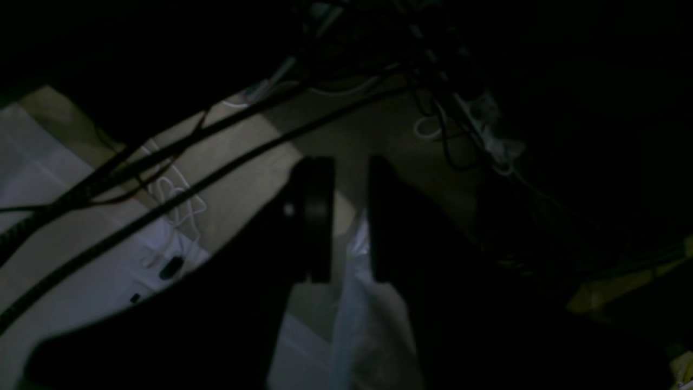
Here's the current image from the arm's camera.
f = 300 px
The estimated depth of the point at <116, 275> from the camera is 916 millimeters.
The estimated depth of the point at <473, 106> from the camera is 473 millimeters.
The estimated depth of the point at <125, 271> from the camera is 928 millimeters.
